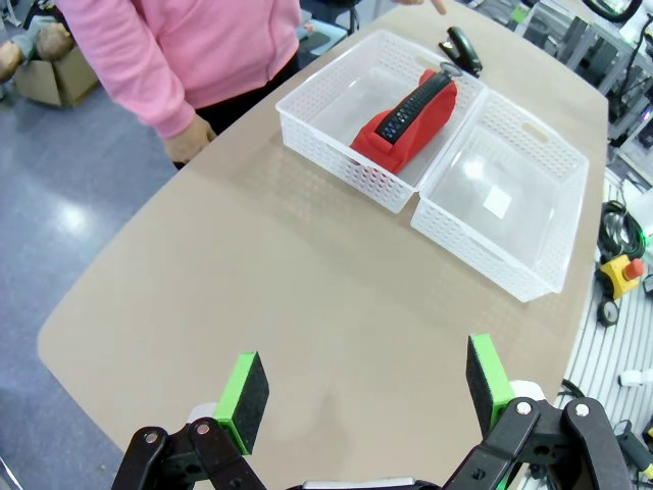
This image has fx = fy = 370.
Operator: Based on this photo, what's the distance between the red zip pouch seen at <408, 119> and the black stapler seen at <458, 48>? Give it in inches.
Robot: Roughly 14.3 in in a straight line.
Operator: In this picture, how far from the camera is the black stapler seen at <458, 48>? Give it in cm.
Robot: The black stapler seen at <458, 48> sits about 64.3 cm away.
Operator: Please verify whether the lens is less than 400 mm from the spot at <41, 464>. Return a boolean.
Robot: false
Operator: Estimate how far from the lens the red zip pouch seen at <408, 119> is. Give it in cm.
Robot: I'd say 43.6 cm.
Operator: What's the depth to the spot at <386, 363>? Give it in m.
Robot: 0.404 m.
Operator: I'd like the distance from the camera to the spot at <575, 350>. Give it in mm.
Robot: Around 581 mm.
